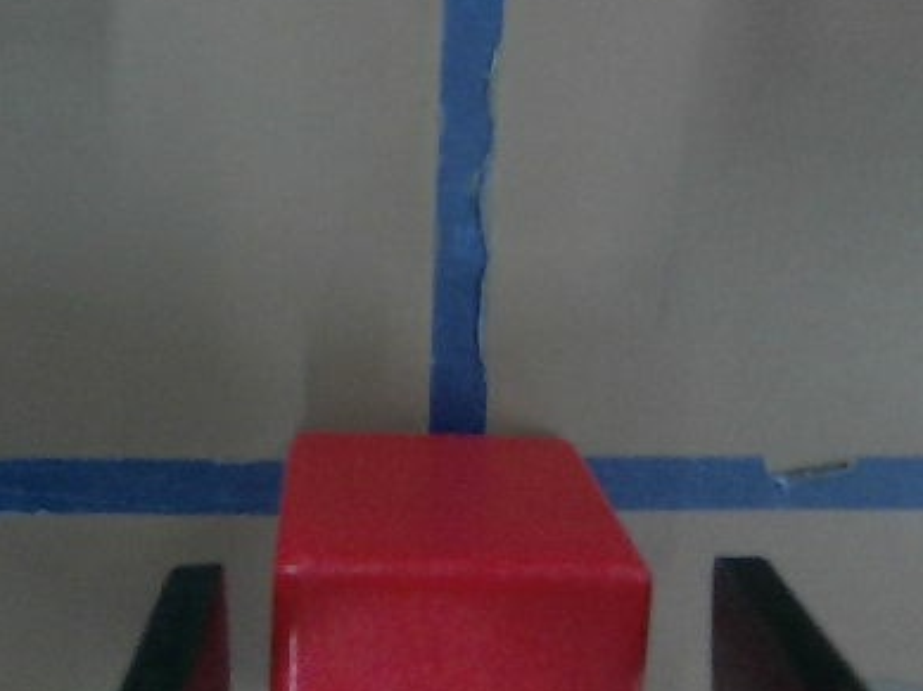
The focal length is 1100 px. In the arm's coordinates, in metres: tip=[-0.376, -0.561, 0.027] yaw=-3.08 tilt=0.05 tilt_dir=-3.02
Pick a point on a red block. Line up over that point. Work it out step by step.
Red block: at (463, 585)
Spot straight below the gripper: (464, 610)
Offset right in the picture: about -0.001 m
Offset up in the picture: about 0.011 m
Picture right, in the arm's axes = (cos(yaw), sin(yaw)) = (cos(-3.08), sin(-3.08)) = (-0.998, -0.062)
Picture up, in the arm's axes = (-sin(yaw), cos(yaw)) = (0.062, -0.998)
Move = offset right * picture right + offset up * picture up = -0.001 * (-0.998, -0.062) + 0.011 * (0.062, -0.998) = (0.002, -0.011) m
New position = tip + move = (-0.376, -0.561) + (0.002, -0.011) = (-0.374, -0.572) m
Distance to move = sqrt(0.002^2 + (-0.011)^2) = 0.011 m
Already lined up (within 0.02 m)? 0.011 < 0.02, so yes
